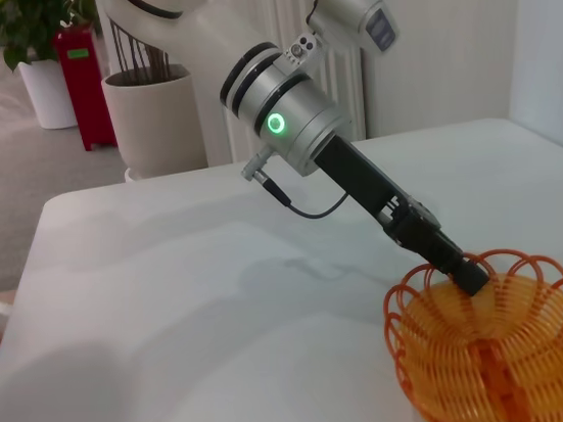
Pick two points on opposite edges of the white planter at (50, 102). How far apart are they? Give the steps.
True span ≈ 37.2 cm
Endpoints: (38, 62), (58, 128)
Span in the image = √((58 − 38)² + (128 − 62)²) = 69 px
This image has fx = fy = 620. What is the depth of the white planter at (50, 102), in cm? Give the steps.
Depth = focal length × true span ÷ span in the image = 620 × 37.2 ÷ 69 = 334.3 cm
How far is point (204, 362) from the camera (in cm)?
43.2
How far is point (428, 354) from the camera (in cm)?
39.3
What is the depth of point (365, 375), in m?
0.404
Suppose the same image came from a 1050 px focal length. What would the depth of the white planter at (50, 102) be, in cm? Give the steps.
Depth = focal length × true span ÷ span in the image = 1050 × 37.2 ÷ 69 = 566.1 cm
